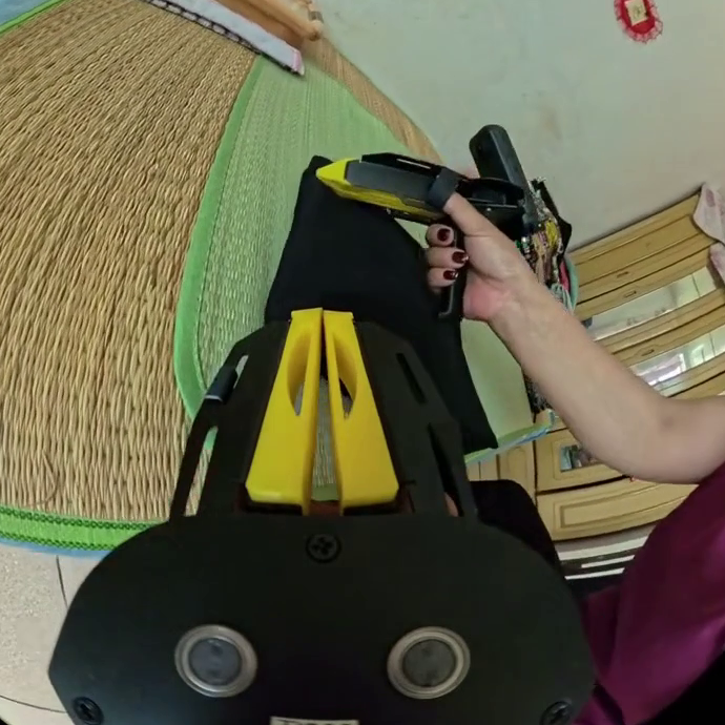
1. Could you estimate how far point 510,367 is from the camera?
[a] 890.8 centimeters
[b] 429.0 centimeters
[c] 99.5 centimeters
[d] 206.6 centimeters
c
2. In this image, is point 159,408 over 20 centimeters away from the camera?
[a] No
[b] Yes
a
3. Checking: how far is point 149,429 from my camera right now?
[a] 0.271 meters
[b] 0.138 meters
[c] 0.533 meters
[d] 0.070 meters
b
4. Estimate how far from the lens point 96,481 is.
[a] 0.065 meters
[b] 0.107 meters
b
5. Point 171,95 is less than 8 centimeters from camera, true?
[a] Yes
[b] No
b
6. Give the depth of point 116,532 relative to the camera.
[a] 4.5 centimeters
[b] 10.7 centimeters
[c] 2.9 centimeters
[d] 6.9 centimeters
b
